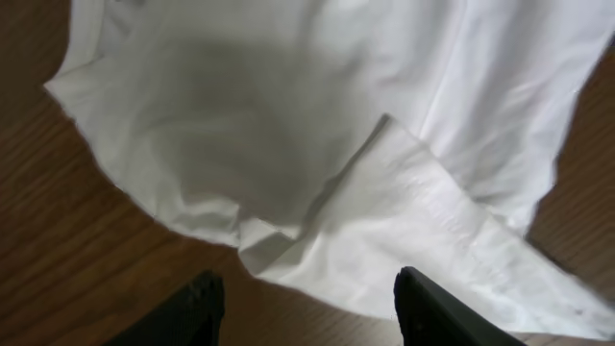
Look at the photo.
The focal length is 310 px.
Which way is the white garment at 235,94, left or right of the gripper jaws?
Left.
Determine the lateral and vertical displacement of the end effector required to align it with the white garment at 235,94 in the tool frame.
Left: 0.042 m; up: 0.034 m.
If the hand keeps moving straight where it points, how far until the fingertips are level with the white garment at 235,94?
0.111 m.
